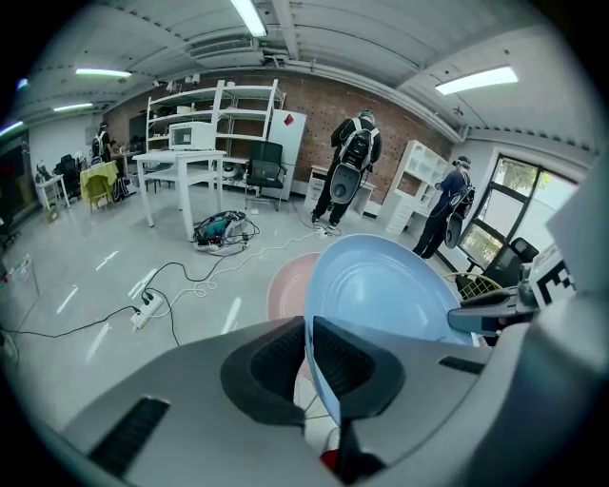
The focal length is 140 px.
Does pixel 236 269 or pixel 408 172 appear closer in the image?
pixel 236 269

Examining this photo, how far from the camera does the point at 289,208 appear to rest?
2.272 m

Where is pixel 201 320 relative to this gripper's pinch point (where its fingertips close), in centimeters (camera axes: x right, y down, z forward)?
(-61.2, 36.9, 55.2)

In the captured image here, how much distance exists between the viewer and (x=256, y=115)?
1.829 meters

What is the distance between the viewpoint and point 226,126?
2142mm

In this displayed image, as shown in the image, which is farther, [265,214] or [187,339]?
[265,214]

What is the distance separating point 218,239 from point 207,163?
8.232ft

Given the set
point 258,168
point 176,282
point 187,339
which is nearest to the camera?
point 187,339

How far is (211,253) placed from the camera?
42.56 inches

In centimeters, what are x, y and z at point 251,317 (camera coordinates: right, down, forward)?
(-33.0, 42.6, 78.1)

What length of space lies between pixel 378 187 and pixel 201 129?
3.101 m

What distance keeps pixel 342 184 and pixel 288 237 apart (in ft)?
2.925

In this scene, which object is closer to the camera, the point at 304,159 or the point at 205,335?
the point at 205,335

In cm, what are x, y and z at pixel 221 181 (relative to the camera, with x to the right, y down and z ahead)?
(-90.4, -69.0, 131.5)

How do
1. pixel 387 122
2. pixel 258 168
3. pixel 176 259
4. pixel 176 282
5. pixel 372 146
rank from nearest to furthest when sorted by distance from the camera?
pixel 176 282, pixel 176 259, pixel 372 146, pixel 258 168, pixel 387 122

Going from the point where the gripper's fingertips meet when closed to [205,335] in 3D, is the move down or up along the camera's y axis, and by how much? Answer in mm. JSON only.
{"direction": "down", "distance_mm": 428}

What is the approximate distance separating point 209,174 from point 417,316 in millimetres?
1648

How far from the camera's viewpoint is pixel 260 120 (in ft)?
6.868

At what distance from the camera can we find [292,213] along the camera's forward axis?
7.041ft

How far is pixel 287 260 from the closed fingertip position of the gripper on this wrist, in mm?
1183

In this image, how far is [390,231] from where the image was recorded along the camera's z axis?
264.5 cm

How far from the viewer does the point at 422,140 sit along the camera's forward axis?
2.104m

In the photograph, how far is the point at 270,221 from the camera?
179.2 cm

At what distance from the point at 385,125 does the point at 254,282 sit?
340.3 centimetres

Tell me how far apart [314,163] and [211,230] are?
90.80 inches

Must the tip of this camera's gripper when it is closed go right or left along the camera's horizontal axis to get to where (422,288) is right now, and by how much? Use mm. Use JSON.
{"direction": "right", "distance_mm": 153}

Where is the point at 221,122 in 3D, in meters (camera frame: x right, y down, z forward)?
(-1.701, -2.473, 2.076)
